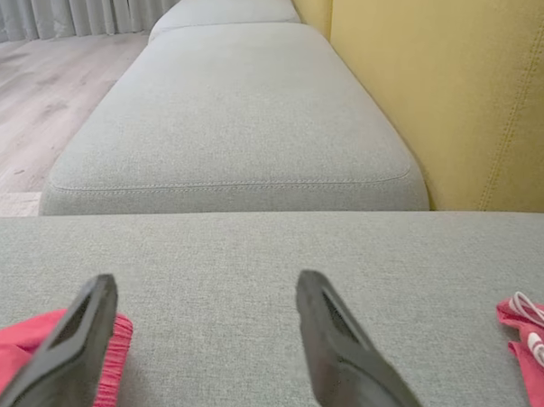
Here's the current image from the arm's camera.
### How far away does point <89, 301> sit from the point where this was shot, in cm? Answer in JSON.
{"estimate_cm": 8.8}

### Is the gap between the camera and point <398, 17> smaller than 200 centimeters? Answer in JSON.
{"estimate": true}

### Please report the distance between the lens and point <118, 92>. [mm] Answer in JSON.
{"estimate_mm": 916}

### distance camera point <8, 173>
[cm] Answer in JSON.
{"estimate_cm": 137.5}

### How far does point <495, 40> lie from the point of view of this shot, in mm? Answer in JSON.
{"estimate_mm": 555}

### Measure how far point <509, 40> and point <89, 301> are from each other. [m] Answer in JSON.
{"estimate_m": 0.566}

